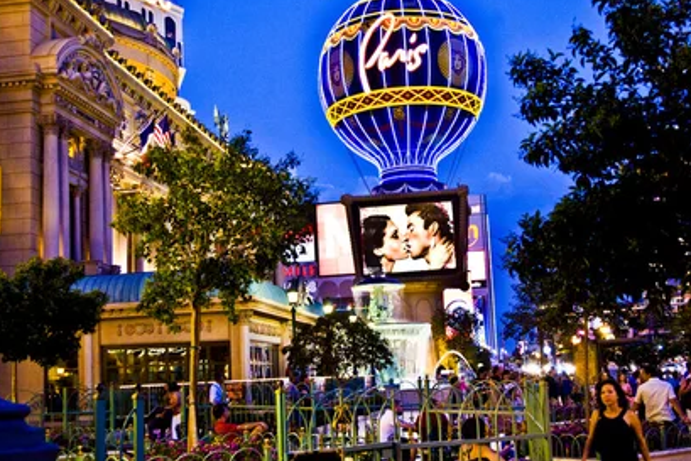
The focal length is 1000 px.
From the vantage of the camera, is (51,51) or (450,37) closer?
(51,51)

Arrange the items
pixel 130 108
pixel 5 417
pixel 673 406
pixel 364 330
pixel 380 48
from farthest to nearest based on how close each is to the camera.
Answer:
pixel 380 48 → pixel 130 108 → pixel 364 330 → pixel 673 406 → pixel 5 417

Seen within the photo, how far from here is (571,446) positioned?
1629cm

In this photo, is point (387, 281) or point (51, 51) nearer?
point (51, 51)

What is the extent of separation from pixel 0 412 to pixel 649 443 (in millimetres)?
14336

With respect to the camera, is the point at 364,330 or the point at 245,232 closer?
the point at 245,232

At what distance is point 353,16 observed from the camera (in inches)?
2803

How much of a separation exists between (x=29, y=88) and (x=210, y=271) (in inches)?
916

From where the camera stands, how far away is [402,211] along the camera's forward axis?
5639 centimetres

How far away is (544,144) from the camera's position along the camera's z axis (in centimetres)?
970

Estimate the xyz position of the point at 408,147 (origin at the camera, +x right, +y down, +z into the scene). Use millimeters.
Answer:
(4410, -5828, 70322)

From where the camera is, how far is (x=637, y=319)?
66.2 feet

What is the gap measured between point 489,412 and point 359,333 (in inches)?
1022

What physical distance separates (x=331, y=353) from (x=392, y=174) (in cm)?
3883

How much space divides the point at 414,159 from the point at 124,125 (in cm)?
2436

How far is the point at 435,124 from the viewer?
69777mm

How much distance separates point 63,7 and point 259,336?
16.9 meters

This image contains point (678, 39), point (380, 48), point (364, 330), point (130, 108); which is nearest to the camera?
point (678, 39)

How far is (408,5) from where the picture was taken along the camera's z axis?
226ft

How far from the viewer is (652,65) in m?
9.30

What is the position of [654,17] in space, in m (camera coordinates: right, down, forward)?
(2.87, -1.98, 9.28)

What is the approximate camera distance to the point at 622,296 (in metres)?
9.87

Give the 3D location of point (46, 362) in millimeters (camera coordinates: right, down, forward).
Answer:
(-8193, 3613, 27328)
